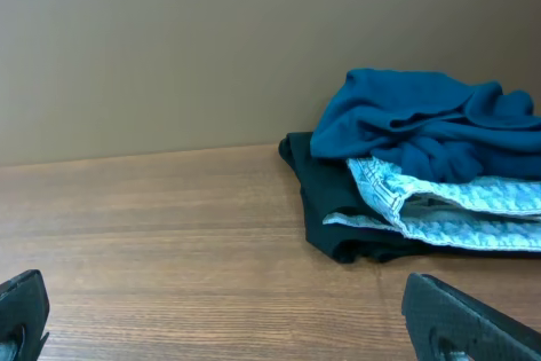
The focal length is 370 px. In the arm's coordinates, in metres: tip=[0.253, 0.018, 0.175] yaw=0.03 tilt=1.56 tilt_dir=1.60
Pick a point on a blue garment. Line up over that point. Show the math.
Blue garment: at (451, 130)
Spot straight below the gripper: below the image
Offset right in the image: about 0.187 m
Offset up in the image: about 0.245 m
Image right, in the arm's axes = (cos(yaw), sin(yaw)) = (cos(0.03), sin(0.03)) = (1.000, 0.030)
Image up, in the arm's axes = (-sin(yaw), cos(yaw)) = (-0.030, 1.000)
Move = offset right * image right + offset up * image up = 0.187 * (1.000, 0.030) + 0.245 * (-0.030, 1.000) = (0.180, 0.251) m
Target = tip + move = (0.253, 0.018) + (0.180, 0.251) = (0.433, 0.269) m
Distance to move = sqrt(0.180^2 + 0.251^2) = 0.309 m
Lined up before the move (within 0.02 m)? 0.309 >= 0.02, so no
